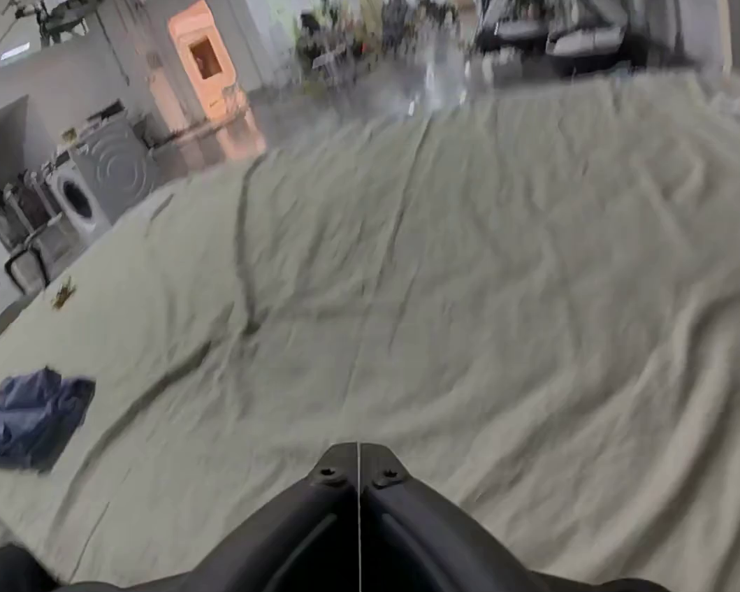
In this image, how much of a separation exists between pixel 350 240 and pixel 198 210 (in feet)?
1.758

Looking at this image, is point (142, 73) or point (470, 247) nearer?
point (470, 247)

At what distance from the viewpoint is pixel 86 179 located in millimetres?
2124

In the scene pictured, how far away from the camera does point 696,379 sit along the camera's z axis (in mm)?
237

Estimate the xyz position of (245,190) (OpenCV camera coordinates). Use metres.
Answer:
(-0.291, -0.246, 0.877)

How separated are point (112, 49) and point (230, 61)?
2.410 meters

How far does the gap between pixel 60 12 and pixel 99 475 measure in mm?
8338

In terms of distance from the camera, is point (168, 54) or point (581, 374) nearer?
point (581, 374)

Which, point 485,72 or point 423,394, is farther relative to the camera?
point 485,72

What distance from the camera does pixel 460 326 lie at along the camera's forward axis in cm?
36.5

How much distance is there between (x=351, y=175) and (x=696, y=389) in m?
0.652

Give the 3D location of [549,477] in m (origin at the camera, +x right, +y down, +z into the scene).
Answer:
(0.122, 0.124, 0.235)

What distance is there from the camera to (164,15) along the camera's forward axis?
5655 millimetres

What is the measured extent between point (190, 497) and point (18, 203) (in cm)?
750.5

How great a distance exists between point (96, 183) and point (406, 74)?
3644mm

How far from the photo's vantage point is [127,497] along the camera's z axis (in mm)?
312

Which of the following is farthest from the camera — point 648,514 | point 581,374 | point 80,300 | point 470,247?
point 80,300

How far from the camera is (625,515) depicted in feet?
0.637

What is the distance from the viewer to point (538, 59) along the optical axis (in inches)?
118.34

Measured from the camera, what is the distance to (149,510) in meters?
0.296

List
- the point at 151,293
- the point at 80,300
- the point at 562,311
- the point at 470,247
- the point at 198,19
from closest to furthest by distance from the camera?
the point at 562,311 → the point at 470,247 → the point at 151,293 → the point at 80,300 → the point at 198,19

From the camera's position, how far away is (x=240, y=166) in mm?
1098

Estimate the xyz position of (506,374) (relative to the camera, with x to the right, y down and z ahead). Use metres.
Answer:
(0.112, 0.065, 0.309)
